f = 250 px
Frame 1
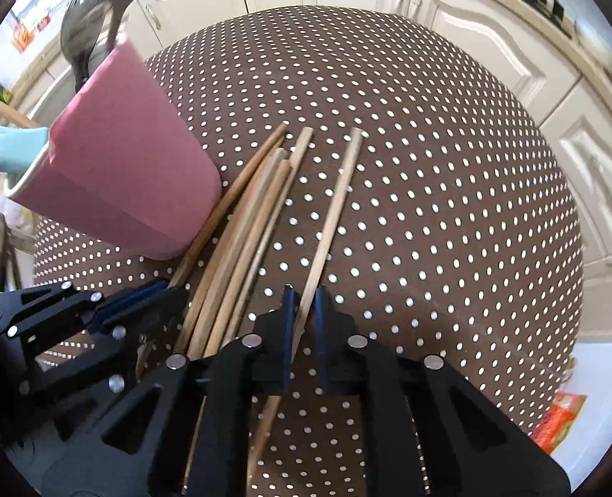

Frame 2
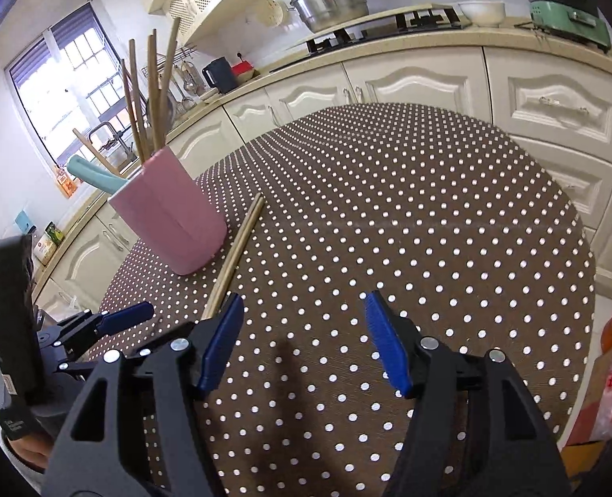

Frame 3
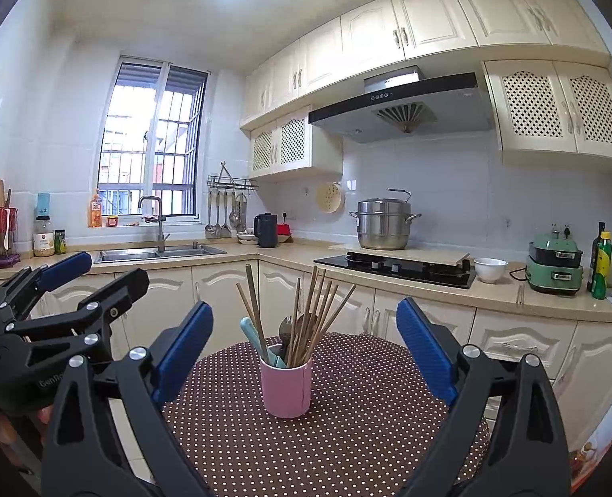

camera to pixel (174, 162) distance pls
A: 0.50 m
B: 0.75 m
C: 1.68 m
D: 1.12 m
C

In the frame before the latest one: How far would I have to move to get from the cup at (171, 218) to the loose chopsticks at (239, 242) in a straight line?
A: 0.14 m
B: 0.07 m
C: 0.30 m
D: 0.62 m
B

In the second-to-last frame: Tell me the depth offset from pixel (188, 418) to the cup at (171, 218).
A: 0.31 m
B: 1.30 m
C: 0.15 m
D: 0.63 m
C

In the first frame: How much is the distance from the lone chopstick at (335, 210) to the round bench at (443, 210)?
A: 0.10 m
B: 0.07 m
B

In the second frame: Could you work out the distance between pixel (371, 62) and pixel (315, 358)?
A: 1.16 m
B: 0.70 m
B

